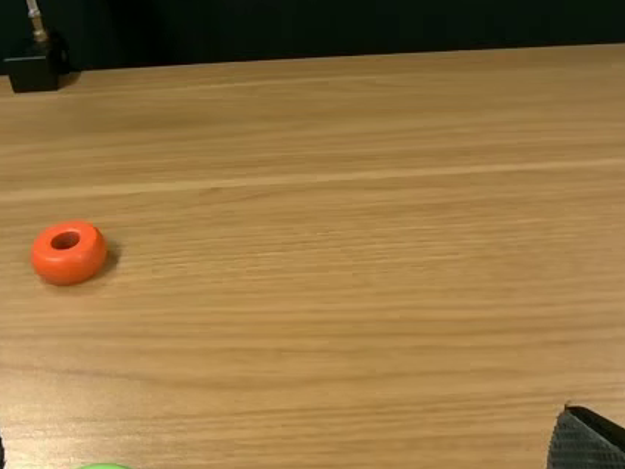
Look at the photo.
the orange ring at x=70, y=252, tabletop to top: 2.1 cm
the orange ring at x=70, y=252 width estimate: 4.2 cm
